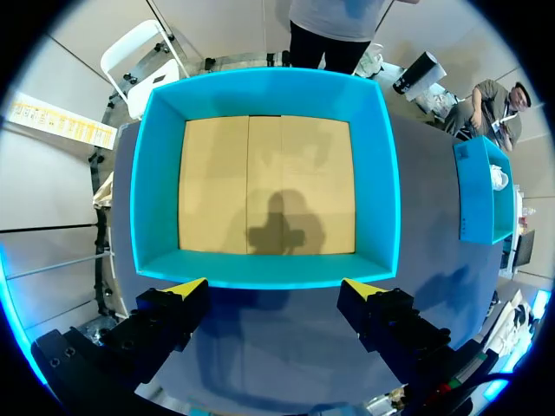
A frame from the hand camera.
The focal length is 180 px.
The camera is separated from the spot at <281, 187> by 339 millimetres.
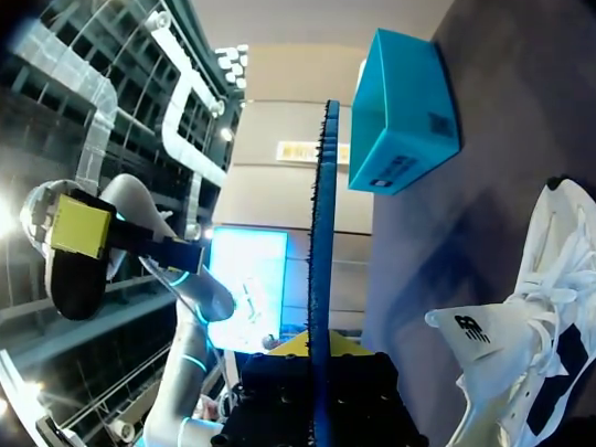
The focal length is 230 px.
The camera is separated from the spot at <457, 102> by 306 millimetres.
